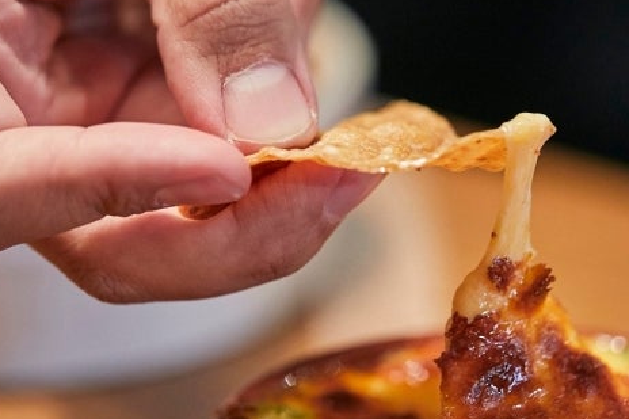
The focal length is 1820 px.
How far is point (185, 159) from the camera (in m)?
0.284
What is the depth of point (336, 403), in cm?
33.3
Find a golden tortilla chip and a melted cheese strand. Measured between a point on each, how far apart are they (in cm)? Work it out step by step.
Golden tortilla chip: pixel (397, 144), depth ≈ 31.9 cm
Melted cheese strand: pixel (509, 216), depth ≈ 31.0 cm
Difference in the image plane ≈ 2.3 cm
Depth difference = 31.9 - 31.0 = 0.9 cm
Straight-line distance = √(difference in the image plane² + depth difference²) = √(2.3² + 0.9²) = 2.5 cm
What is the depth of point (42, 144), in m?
0.285
